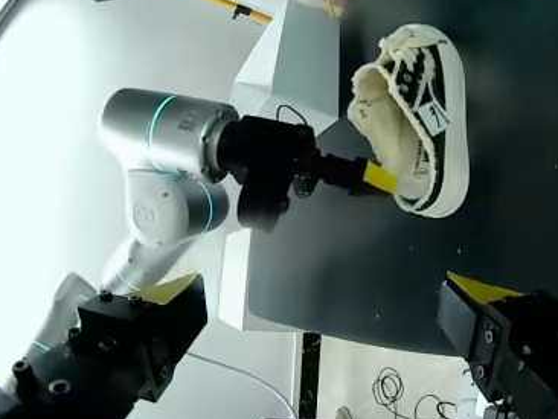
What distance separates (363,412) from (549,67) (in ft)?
5.346

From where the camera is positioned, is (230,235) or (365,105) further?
(230,235)

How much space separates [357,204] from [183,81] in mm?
1587

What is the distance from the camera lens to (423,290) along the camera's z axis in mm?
324

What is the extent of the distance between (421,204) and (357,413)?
5.042 ft

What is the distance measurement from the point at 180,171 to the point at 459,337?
34.1 centimetres

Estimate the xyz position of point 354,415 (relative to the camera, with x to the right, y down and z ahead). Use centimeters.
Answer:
(34.1, 108.9, 139.4)

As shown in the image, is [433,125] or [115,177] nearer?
[433,125]

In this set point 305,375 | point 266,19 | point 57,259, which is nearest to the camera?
point 57,259

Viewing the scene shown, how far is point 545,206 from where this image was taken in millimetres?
205

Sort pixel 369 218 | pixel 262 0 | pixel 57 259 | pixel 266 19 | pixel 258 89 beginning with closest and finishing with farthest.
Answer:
pixel 369 218 → pixel 258 89 → pixel 57 259 → pixel 266 19 → pixel 262 0

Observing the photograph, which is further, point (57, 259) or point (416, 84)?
point (57, 259)

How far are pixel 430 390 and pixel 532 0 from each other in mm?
1299

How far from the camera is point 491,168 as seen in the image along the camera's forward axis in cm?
26.5

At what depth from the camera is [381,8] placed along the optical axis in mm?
499

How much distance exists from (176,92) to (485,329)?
1.874 meters

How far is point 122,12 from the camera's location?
5.217 feet

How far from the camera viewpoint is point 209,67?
69.84 inches

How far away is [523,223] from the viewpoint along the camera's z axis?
224 millimetres

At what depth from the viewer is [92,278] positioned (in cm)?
139.1

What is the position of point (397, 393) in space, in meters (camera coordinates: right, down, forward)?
(0.479, 0.837, 1.184)

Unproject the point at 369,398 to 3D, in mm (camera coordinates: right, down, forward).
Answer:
(398, 940, 1330)

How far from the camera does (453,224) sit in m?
0.302
